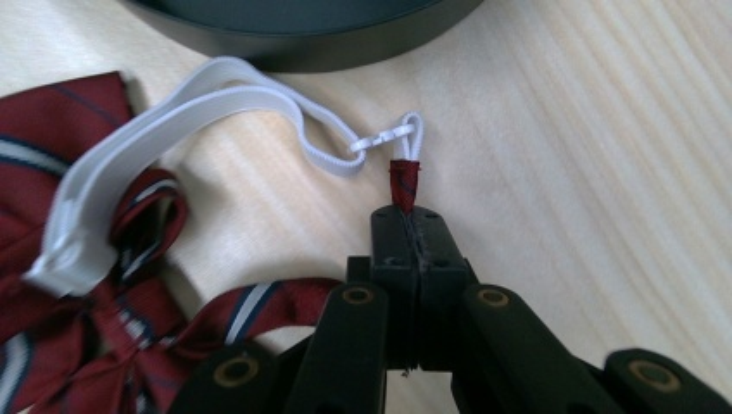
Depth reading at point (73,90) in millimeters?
Approximately 99 mm
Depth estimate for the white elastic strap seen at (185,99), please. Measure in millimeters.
Approximately 105 mm
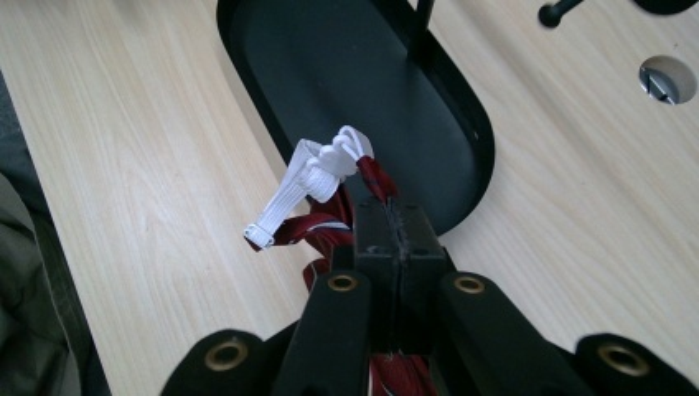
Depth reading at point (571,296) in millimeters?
Approximately 269 mm
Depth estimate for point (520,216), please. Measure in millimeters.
Approximately 285 mm
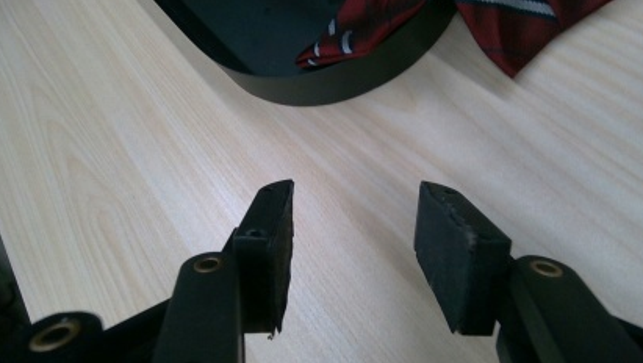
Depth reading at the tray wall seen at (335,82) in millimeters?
Approximately 156 mm
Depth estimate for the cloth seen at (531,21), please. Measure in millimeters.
Approximately 140 mm
